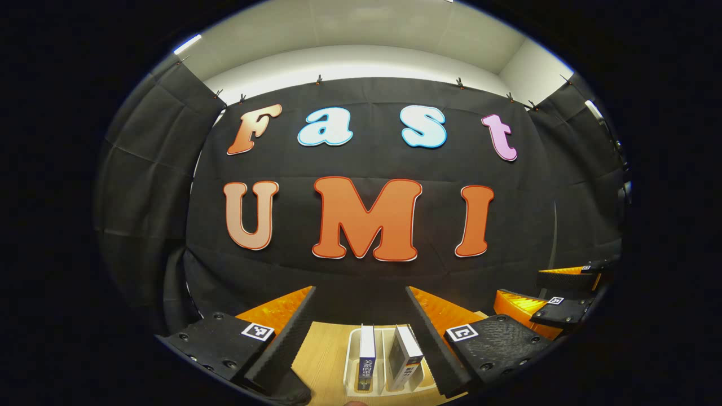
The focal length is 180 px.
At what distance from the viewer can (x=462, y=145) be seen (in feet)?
1.948

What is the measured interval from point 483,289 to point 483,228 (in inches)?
12.92

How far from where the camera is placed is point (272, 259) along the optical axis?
0.642 m

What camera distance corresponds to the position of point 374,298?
2.014 ft

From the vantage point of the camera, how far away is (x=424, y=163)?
1.979 feet

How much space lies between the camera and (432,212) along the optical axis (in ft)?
1.989

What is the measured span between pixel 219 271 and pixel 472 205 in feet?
3.989

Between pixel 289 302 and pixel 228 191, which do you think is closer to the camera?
pixel 289 302

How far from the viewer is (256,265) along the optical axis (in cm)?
65.1

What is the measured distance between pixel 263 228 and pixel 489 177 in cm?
94.3

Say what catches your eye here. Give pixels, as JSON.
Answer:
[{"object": "white book", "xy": [405, 356]}, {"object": "blue-spined book", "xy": [366, 356]}]

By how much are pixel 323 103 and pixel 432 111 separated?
0.466 m

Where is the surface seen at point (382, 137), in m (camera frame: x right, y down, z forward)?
(0.083, -0.291, 0.619)

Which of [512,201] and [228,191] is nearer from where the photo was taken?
[512,201]

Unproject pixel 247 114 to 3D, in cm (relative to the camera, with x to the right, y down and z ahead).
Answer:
(-60.4, -56.8, 71.5)

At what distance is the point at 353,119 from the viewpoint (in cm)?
63.2

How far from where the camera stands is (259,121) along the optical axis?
2.305ft

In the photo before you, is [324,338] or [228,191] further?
[228,191]
